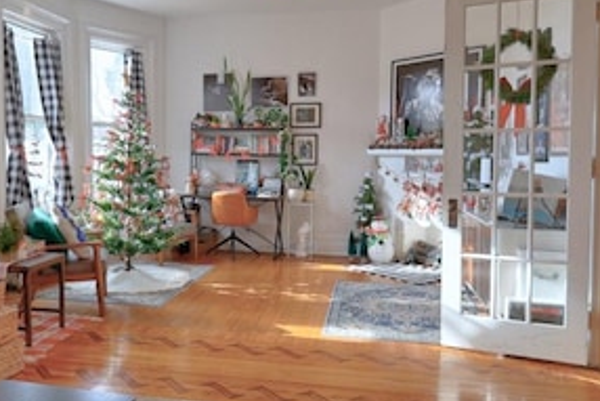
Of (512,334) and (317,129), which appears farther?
(317,129)

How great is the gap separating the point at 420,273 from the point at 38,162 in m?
3.76

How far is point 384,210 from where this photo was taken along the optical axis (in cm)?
670

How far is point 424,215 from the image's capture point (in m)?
6.21

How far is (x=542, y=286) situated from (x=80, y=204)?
4.18 meters

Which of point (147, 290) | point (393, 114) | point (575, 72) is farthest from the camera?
point (393, 114)

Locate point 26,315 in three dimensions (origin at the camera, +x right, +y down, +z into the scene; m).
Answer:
(-1.69, 0.71, 3.48)

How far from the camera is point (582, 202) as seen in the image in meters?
3.41

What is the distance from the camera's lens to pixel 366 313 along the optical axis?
4432 millimetres

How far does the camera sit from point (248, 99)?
22.7 feet

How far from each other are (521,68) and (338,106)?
3.43 meters

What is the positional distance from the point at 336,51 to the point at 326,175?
1403 mm

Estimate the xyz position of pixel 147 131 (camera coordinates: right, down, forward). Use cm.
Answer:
(-164, -74, 616)

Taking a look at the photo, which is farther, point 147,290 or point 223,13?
point 223,13

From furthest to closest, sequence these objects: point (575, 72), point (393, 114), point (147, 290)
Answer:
point (393, 114)
point (147, 290)
point (575, 72)

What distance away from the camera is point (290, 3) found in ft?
20.9

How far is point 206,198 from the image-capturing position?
6920mm

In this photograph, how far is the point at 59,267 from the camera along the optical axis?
3.89m

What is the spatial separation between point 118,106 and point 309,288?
265 centimetres

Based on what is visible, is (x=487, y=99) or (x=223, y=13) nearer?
(x=487, y=99)

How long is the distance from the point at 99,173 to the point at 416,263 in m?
3.28

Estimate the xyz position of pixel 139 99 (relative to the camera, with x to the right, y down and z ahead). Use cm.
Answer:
(-161, -101, 573)

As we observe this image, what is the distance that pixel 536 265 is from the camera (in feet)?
11.6
